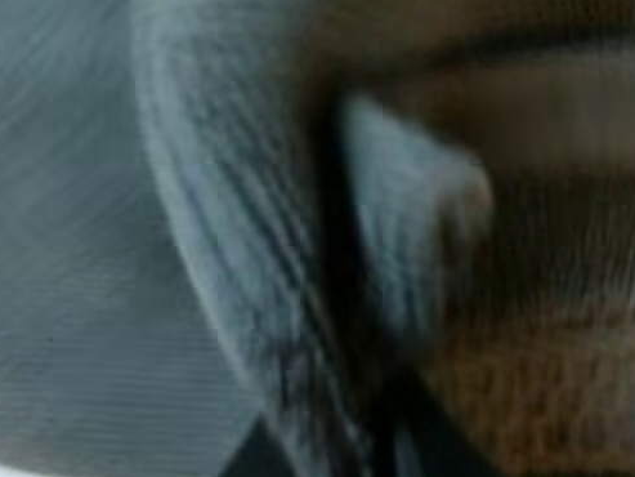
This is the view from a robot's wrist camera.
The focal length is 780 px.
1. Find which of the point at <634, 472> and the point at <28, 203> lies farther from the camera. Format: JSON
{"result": "point at <28, 203>"}
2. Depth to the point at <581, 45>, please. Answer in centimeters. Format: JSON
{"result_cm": 13.2}
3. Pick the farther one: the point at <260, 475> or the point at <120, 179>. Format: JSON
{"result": "point at <120, 179>"}
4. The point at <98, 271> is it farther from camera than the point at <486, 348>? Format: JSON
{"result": true}
